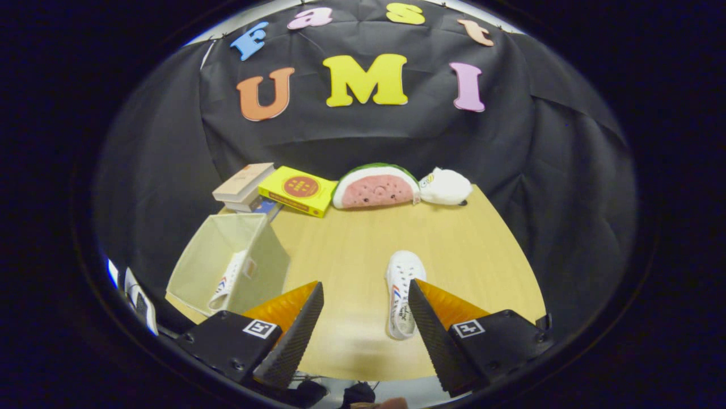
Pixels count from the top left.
Q1. the surface at (374, 264) further from lens than the surface at (452, 141)
True or false?
A1. False.

Q2. Estimate depth: the surface at (285, 171). Answer in a sentence.
A2. The camera is separated from the surface at (285, 171) by 67.0 cm.

Q3. Is the surface at (435, 150) more remote from the camera than the surface at (306, 220)? True or false?
A3. True.

Q4. The surface at (498, 206) or the surface at (390, 211), which one's closer? Answer in a sentence.
A4. Of the surface at (390, 211) and the surface at (498, 206), nearest the camera position is the surface at (390, 211).

Q5. Please compute the straight-line distance between the surface at (435, 150) and the surface at (374, 264). Answer in a sentence.
A5. The vector from the surface at (435, 150) to the surface at (374, 264) has a length of 67.4 cm.

